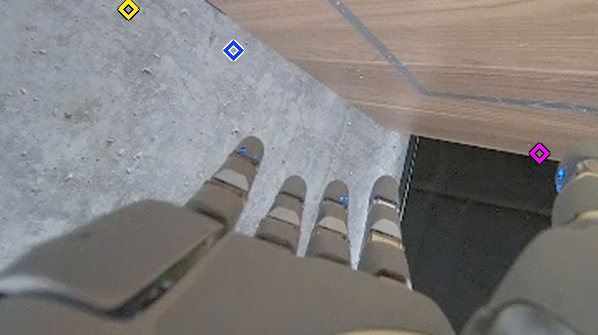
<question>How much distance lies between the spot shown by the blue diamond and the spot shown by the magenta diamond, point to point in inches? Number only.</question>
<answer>20.6</answer>
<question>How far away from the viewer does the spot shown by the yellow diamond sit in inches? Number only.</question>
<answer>18.3</answer>
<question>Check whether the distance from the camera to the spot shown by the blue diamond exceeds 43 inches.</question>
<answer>no</answer>
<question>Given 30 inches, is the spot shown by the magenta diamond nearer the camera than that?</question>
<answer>yes</answer>
